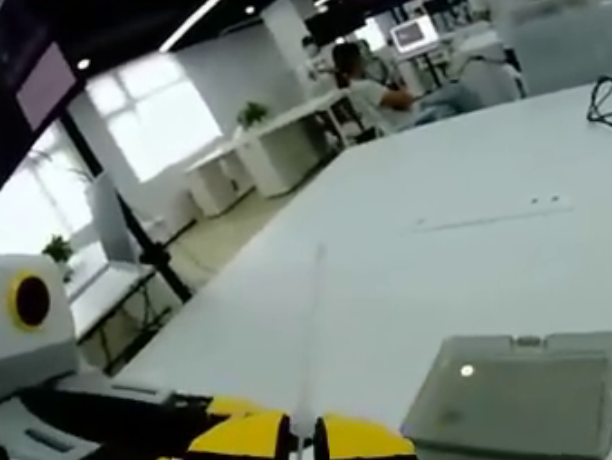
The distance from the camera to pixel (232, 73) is 19.6 ft.
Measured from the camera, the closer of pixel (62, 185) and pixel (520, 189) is pixel (520, 189).
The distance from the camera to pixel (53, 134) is 13.5 ft.
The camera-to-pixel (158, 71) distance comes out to 17.1 ft.
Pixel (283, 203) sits 13.0 ft from the camera.
